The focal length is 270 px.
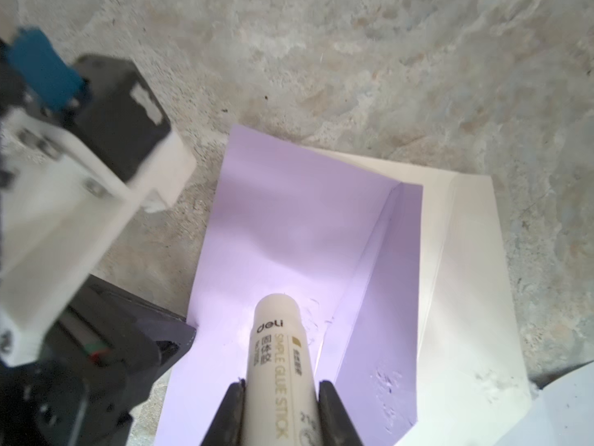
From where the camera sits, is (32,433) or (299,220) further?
(299,220)

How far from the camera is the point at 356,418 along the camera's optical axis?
0.16 metres

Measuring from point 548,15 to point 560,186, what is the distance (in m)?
0.09

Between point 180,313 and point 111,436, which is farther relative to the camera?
point 180,313

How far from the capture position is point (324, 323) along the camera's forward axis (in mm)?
184

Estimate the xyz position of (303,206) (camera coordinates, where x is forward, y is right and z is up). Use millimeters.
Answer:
(182, 3, 9)

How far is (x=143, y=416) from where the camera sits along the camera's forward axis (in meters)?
0.19

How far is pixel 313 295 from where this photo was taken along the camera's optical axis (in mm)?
183

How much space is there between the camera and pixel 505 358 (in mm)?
189

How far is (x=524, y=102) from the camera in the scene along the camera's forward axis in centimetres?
18.4

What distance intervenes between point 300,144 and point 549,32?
0.15 meters

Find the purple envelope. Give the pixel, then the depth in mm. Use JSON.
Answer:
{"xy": [277, 233], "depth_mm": 181}

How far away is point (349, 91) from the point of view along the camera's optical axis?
18.1 cm

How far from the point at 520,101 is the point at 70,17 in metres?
0.29

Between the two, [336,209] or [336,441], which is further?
[336,209]

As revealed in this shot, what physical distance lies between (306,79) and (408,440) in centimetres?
23.6

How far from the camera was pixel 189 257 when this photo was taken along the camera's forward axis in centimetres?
18.2

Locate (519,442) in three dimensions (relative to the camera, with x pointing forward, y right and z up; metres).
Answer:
(0.190, 0.150, -0.139)
